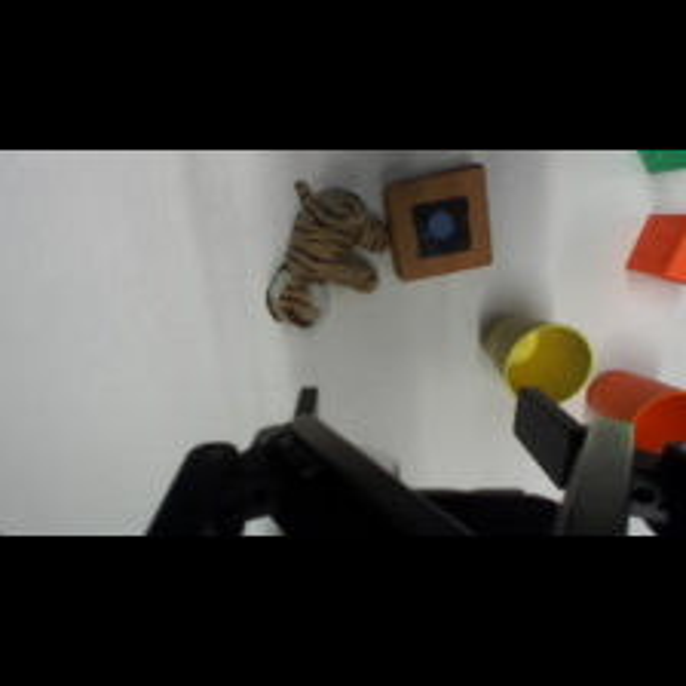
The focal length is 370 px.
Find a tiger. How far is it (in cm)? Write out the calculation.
Location: (326, 255)
Edges: (313, 323), (348, 190)
Size in pixels = √((348 − 313)² + (323 − 190)²) = 138 px
Actual size ≈ 12.4 cm
Distance from the camera = focal length × actual size / size in pixels = 370 × 12.4 / 138 = 33.2 cm
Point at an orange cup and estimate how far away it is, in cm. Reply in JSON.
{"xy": [635, 405], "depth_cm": 35.8}
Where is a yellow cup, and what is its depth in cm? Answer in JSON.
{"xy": [543, 356], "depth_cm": 39.1}
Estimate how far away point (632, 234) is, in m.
0.378
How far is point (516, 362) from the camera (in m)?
0.411
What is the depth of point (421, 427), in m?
0.439
